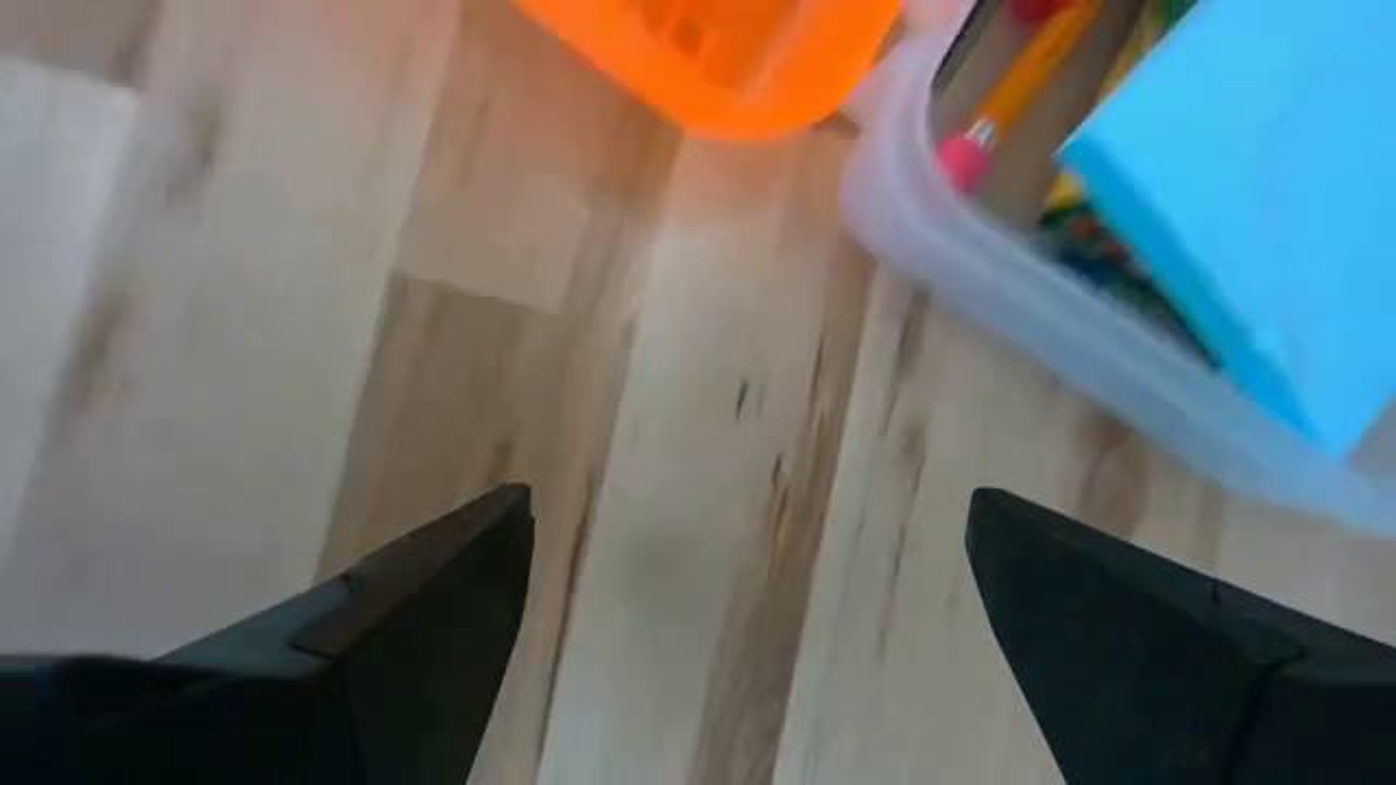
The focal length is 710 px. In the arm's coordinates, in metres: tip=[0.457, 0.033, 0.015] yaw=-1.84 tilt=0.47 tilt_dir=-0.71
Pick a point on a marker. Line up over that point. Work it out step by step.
Marker: at (967, 151)
Where the gripper would land: (727, 508)
Offset right in the picture ≈ 0.049 m
Offset up in the picture ≈ 0.072 m
Picture right, in the arm's axes = (cos(yaw), sin(yaw)) = (cos(-1.84), sin(-1.84)) = (-0.266, -0.964)
Picture up, in the arm's axes = (-sin(yaw), cos(yaw)) = (0.964, -0.266)
Move = offset right × picture right + offset up × picture up = 0.049 × (-0.266, -0.964) + 0.072 × (0.964, -0.266) = (0.056, -0.066) m
Goal = tip + move = (0.457, 0.033) + (0.056, -0.066) = (0.513, -0.033) m
Distance to move = √(0.056² + (-0.066)²) = 0.087 m
Already lined up (within 0.02 m)? 0.087 ≥ 0.02, so no
